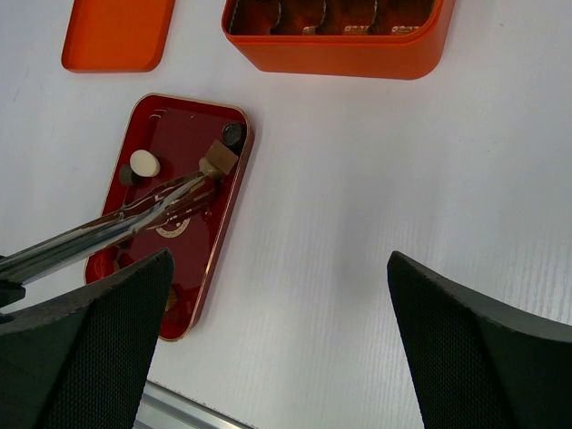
is pixel (459, 140) behind pixel (60, 52) depth-wise
nope
Can you tell how far pixel (260, 113) is from the camera (centimetres)?
35.3
In this image, which is closer: pixel (190, 241) or pixel (33, 333)?
pixel (33, 333)
Pixel (426, 282) and pixel (474, 251): which of them is farther from the lens?
pixel (474, 251)
Give me the direct distance from pixel (33, 333) to pixel (60, 52). Answer in centimetres.
59.1
Calculate the distance from pixel (426, 282) to pixel (474, 251). Answer in centimetres.
17.5
